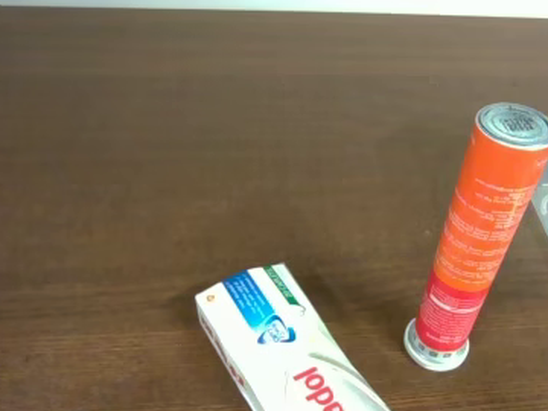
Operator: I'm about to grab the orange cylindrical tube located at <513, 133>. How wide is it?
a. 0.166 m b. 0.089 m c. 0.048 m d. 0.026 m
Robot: d. 0.026 m
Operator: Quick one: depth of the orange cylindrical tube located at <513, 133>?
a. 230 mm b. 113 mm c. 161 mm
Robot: c. 161 mm
